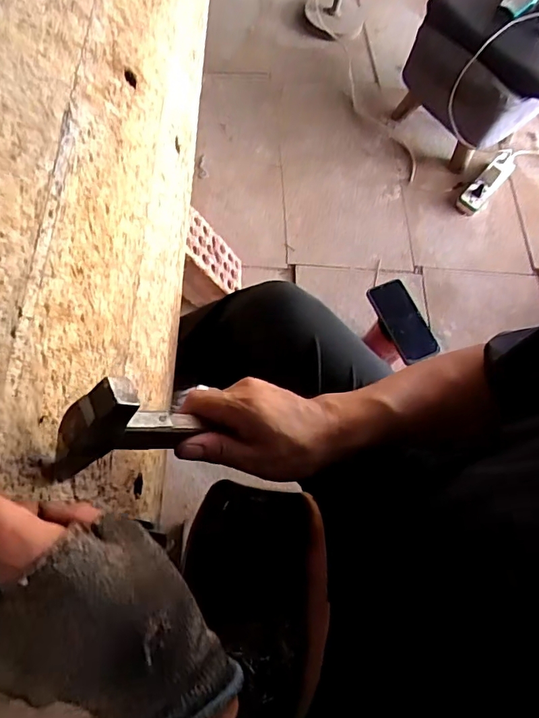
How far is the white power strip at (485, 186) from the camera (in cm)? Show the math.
Edges: (514, 154), (458, 211)
True span parallel to the image plane ≈ 19.6 cm
Span in pixels = sqrt((514 - 458)^2 + (211 - 154)^2) = 80 px
Focal length ≈ 490 px
Distance from the camera = focal length * true span / span in pixels = 490 * 19.6 / 80 = 120.0 cm
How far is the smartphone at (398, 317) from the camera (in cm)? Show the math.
Edges: (380, 284), (422, 360)
True span parallel to the image plane ≈ 16.1 cm
Span in pixels = sqrt((422 - 380)^2 + (360 - 284)^2) = 87 px
Distance from the camera = focal length * true span / span in pixels = 490 * 16.1 / 87 = 90.7 cm
